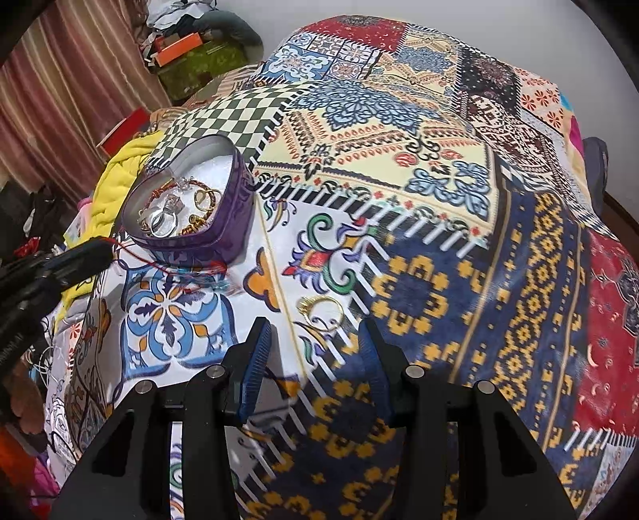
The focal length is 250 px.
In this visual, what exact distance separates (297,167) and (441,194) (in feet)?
0.312

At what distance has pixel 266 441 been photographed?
0.318 ft

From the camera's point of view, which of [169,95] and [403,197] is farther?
[169,95]

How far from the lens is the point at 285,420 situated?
10.2 cm

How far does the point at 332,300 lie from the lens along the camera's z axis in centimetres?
13.1

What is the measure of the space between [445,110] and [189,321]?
325 mm

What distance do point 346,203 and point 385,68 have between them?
0.430 m

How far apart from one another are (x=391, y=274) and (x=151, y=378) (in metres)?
0.155

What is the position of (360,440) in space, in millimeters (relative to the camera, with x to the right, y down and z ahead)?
(23, 84, 94)

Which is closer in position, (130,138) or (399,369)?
(399,369)

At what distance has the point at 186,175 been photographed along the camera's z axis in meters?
0.169

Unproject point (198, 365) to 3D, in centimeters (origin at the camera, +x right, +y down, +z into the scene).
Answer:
(-6.4, 5.7, 12.0)

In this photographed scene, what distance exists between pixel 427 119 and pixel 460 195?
8.5 cm

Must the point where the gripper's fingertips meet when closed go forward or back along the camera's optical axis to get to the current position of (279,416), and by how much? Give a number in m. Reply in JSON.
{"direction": "back", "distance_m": 0.026}

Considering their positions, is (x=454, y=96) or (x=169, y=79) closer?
(x=454, y=96)

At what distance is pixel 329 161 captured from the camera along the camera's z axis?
0.483 ft

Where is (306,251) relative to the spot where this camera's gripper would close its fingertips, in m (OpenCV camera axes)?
(-0.004, -0.044, 0.015)

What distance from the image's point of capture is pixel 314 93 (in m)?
0.186

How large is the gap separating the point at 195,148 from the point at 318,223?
0.396ft

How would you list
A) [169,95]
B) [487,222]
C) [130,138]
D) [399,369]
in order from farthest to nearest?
[169,95]
[130,138]
[487,222]
[399,369]

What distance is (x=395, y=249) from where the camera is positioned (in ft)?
0.409

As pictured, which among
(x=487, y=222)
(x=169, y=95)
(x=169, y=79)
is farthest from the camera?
(x=169, y=95)

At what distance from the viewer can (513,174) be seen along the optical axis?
129 millimetres

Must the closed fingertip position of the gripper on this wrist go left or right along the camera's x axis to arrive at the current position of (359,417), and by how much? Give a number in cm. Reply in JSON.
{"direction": "right", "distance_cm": 2.1}

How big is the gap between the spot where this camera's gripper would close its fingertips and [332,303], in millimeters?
19

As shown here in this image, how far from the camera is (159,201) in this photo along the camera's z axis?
154 mm

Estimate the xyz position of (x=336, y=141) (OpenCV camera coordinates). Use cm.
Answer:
(1.7, -8.3, 15.2)
